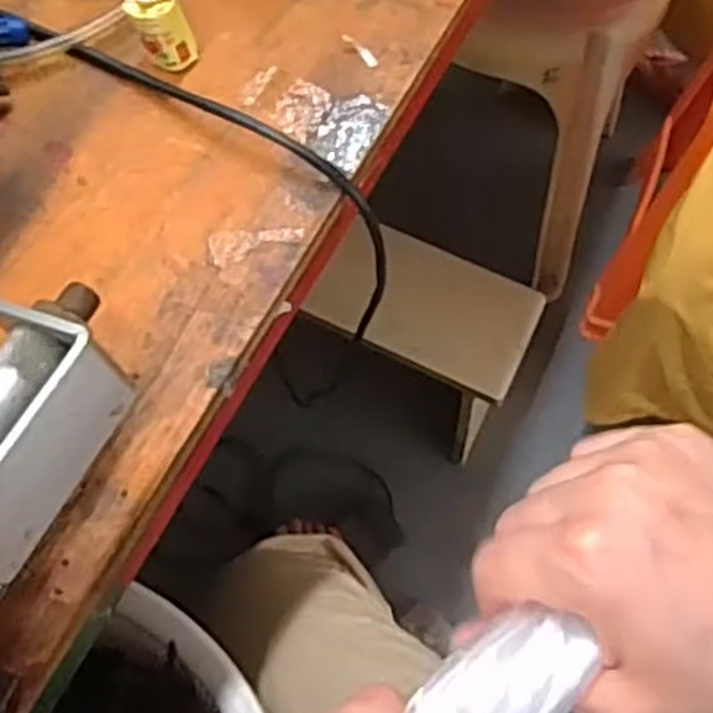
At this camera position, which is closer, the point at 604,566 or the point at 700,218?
the point at 604,566

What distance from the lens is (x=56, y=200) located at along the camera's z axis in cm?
41.1

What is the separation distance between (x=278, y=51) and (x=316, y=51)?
0.066ft

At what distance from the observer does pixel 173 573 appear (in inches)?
41.35

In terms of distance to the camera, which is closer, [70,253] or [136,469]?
[136,469]

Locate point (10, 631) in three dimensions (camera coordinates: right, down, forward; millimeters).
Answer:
(-126, 100, 336)

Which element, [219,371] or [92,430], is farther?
[219,371]

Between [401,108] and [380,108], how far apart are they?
0.042 ft

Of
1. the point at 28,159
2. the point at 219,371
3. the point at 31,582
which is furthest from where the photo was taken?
the point at 28,159

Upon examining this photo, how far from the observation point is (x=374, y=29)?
0.46 m

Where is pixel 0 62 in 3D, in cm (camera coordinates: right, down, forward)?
(-17.6, -14.6, 43.0)

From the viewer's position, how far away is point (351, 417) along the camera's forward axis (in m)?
1.09

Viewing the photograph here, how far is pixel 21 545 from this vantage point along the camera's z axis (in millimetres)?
290

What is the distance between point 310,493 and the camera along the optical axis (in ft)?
3.59

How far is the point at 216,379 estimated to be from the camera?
1.239 feet

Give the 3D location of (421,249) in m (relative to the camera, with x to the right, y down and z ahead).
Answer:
(0.074, -0.123, 0.991)

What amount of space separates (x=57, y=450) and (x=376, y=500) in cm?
83.2

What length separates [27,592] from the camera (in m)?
0.34

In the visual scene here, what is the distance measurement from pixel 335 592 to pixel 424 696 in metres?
0.33

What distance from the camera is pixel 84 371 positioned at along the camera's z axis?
0.29 m

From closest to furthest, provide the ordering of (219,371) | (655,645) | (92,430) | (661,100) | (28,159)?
(655,645), (92,430), (219,371), (28,159), (661,100)

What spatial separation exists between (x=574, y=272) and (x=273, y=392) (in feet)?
1.54

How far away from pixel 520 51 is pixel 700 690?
74.0cm
